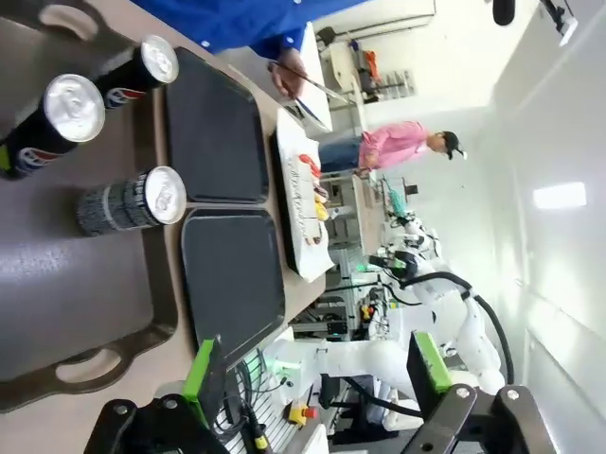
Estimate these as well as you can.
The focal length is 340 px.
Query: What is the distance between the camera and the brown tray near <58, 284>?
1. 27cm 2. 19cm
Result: 1
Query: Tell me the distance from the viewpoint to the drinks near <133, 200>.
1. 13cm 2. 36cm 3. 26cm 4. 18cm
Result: 3
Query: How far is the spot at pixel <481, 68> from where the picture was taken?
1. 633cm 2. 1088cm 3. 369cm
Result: 3
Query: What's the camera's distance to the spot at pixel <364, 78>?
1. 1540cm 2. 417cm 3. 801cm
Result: 2
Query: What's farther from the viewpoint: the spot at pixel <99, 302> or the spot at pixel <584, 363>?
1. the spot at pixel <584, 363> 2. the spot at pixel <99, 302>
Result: 1
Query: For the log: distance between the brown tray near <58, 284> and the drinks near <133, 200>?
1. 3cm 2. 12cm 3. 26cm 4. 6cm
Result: 2
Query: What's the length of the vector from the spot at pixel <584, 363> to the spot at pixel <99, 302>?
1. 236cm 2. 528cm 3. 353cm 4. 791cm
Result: 3
